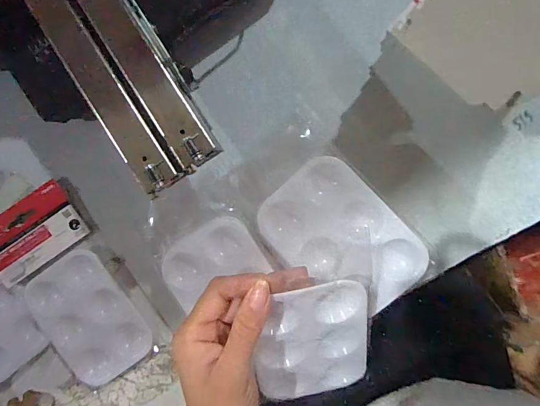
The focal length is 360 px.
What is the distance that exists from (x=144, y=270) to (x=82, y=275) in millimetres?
62

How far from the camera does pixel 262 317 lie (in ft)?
0.762

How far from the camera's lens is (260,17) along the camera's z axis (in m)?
0.322

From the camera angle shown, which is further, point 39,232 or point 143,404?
point 143,404

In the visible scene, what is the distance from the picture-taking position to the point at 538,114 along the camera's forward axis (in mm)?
349

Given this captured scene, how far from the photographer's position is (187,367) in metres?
0.225

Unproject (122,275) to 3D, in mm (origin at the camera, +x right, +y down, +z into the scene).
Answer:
(-147, 71, 344)

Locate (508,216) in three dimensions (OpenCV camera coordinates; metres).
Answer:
(0.209, 0.010, 0.360)

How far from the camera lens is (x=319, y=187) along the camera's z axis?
29.5 centimetres

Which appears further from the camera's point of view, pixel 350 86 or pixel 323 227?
pixel 350 86

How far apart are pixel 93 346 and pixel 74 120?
22.2cm

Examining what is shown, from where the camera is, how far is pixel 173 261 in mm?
313

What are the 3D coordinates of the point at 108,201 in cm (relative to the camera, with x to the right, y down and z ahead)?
(-15.8, -0.1, 33.2)

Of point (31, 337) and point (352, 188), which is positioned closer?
point (352, 188)

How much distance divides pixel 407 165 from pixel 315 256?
128 mm

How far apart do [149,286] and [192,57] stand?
0.222 metres

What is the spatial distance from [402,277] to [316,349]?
87 mm

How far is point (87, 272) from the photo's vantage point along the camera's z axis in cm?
34.0

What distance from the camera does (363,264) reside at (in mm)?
301

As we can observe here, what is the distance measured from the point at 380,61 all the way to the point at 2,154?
37.1 centimetres

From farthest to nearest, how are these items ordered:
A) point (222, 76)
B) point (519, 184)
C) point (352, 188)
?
1. point (519, 184)
2. point (222, 76)
3. point (352, 188)

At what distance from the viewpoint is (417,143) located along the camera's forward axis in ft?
1.141

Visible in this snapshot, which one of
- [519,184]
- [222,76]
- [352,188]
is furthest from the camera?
[519,184]
